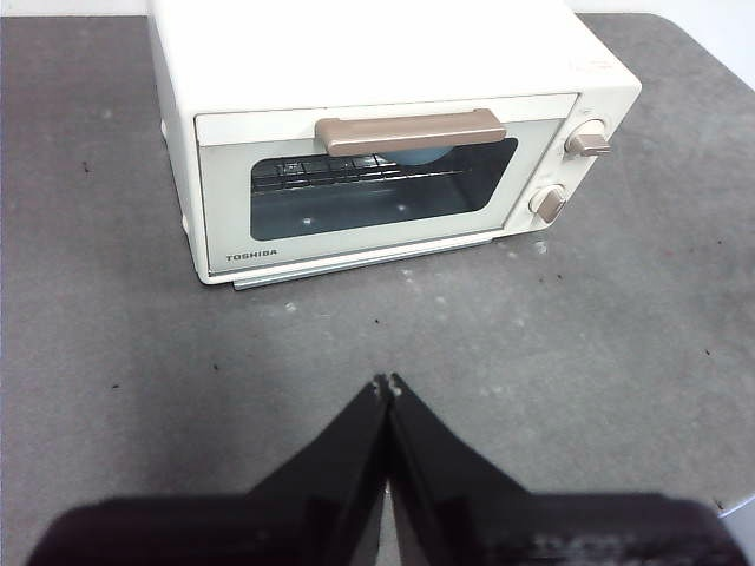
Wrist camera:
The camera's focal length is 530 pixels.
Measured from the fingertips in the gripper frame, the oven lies 0.3 inches to the left, 1.4 inches up and 9.9 inches forward.
